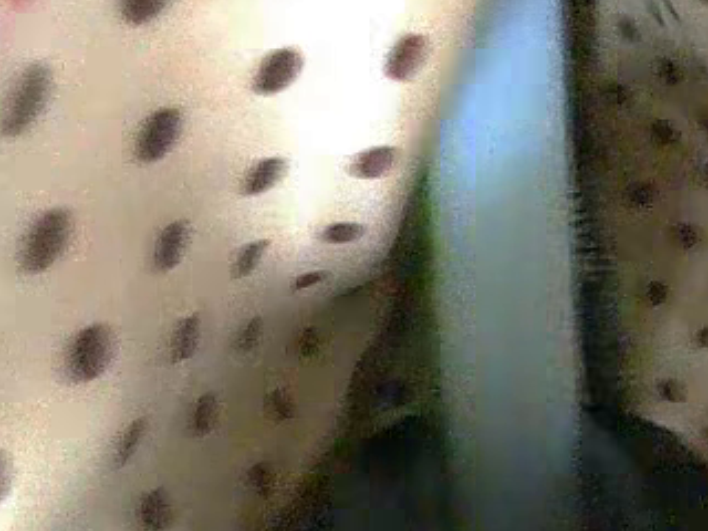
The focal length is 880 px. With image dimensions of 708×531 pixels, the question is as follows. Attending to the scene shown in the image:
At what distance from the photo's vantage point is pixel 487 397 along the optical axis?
82mm

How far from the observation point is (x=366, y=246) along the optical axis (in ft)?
0.28

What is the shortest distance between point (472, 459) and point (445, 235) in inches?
0.83

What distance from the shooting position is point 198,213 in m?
0.07

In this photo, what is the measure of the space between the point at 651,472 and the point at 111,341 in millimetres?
47

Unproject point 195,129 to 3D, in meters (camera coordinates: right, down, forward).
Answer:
(-0.011, -0.009, 0.064)

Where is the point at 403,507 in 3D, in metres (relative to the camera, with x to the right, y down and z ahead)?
(0.004, 0.021, 0.073)

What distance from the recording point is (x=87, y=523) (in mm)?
66

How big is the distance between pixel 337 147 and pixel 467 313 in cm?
1.9

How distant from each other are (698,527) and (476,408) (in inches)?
0.91

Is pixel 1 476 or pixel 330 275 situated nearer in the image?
pixel 1 476

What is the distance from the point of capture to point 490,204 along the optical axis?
0.260 ft

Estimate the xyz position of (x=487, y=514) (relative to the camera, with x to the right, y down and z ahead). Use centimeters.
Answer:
(1.3, 2.4, 8.1)

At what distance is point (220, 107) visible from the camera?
0.06 metres

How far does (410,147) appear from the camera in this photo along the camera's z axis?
0.256ft

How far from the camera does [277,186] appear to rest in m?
0.07

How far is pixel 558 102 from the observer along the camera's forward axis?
0.08 m

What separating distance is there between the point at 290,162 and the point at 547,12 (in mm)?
27
